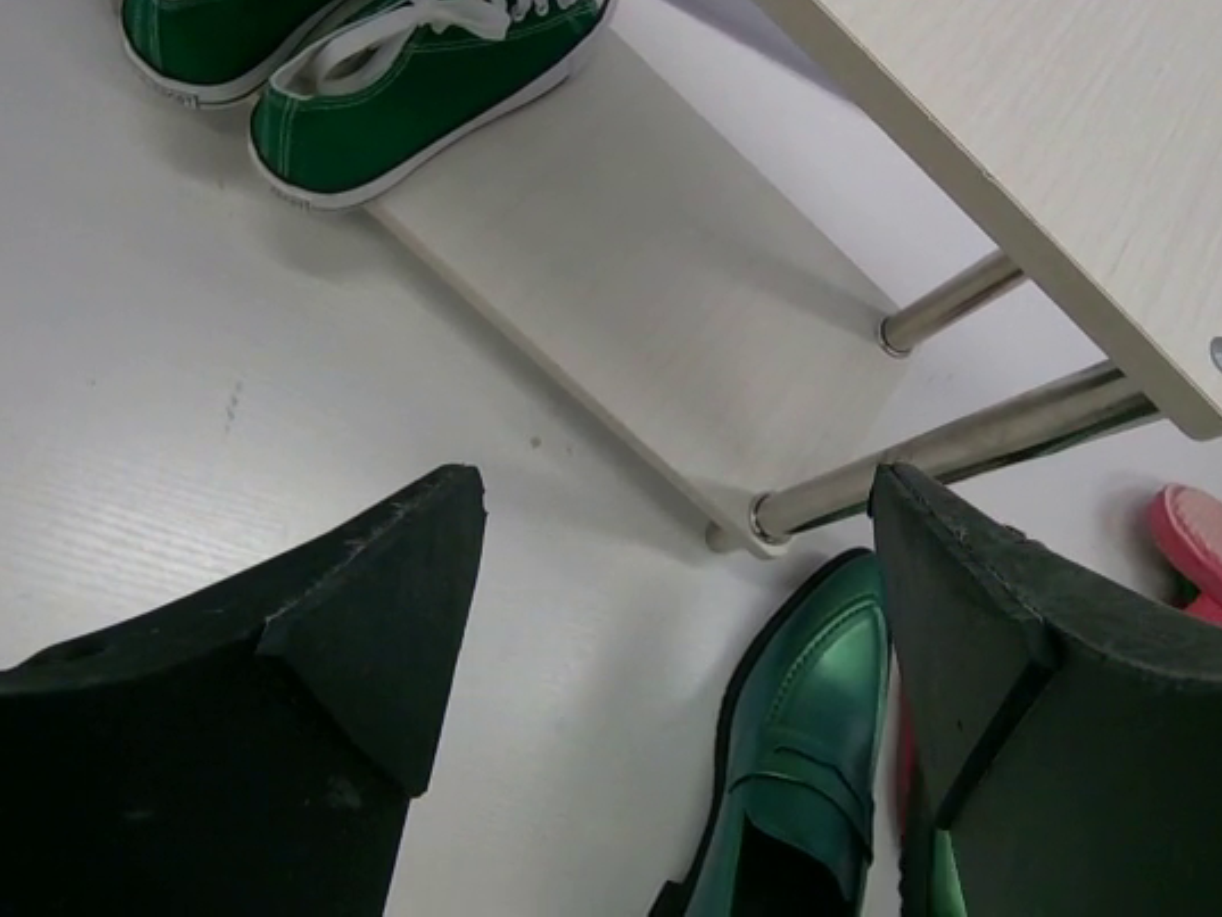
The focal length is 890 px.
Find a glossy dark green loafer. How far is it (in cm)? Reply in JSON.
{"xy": [783, 849], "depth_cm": 43.4}
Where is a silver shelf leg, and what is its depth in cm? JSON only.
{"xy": [1093, 403], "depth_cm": 29.4}
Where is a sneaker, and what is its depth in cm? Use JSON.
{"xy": [501, 17], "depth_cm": 43.1}
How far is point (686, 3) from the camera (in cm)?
67.5
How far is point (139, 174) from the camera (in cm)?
47.4
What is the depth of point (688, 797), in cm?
49.8
